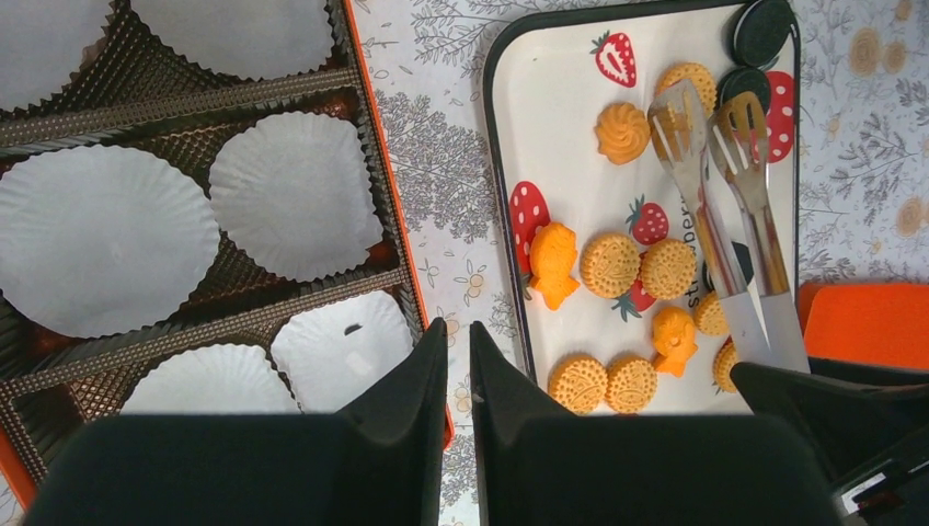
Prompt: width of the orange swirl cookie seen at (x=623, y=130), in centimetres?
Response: I'd say 4.0 centimetres.

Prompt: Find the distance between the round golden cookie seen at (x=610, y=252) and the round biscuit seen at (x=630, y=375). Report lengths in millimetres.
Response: Roughly 103 millimetres.

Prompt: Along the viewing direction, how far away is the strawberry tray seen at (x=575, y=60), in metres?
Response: Estimated at 0.316 metres.

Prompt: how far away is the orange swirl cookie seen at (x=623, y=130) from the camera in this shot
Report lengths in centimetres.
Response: About 32.7 centimetres.

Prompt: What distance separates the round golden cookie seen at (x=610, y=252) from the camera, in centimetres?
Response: The round golden cookie seen at (x=610, y=252) sits about 34.2 centimetres away.

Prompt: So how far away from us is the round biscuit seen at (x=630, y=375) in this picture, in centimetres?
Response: Estimated at 37.0 centimetres.

